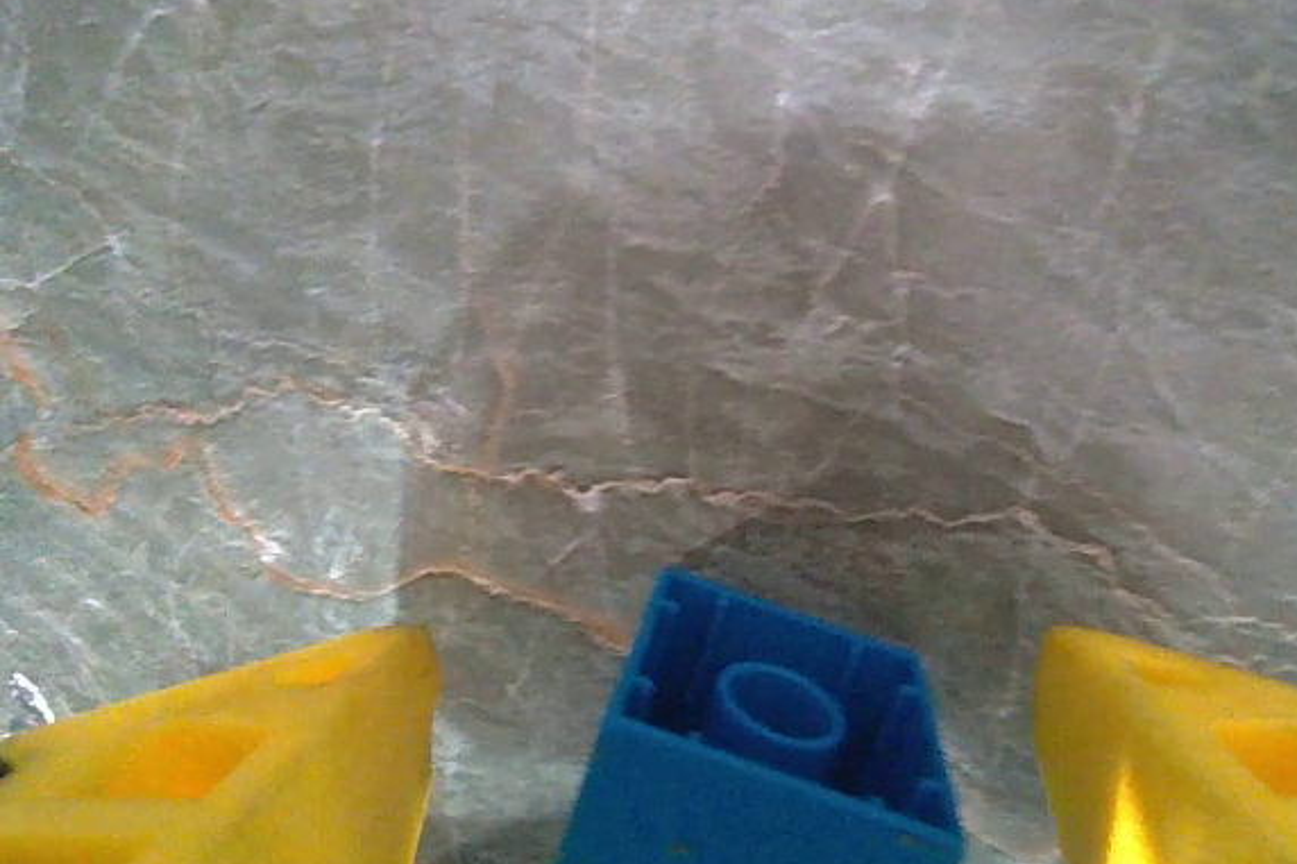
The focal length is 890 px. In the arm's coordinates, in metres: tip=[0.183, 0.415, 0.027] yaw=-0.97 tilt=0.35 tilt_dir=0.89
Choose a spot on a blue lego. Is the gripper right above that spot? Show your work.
Blue lego: at (763, 744)
Where the gripper would land: (738, 670)
Error right in the picture ~ 0.004 m
Error up in the picture ~ 0.001 m
Picture right, in the arm's axes = (cos(yaw), sin(yaw)) = (cos(-0.97), sin(-0.97)) = (0.565, -0.825)
Picture up, in the arm's axes = (-sin(yaw), cos(yaw)) = (0.825, 0.565)
Move = error right * picture right + error up * picture up = 0.004 * (0.565, -0.825) + 0.001 * (0.825, 0.565) = (0.003, -0.003) m
Goal = tip + move = (0.183, 0.415) + (0.003, -0.003) = (0.186, 0.412) m
Length of the move = sqrt(0.003**2 + (-0.003)**2) = 0.004 m
Lined up (within 0.02 m)? 0.004 < 0.02, so yes
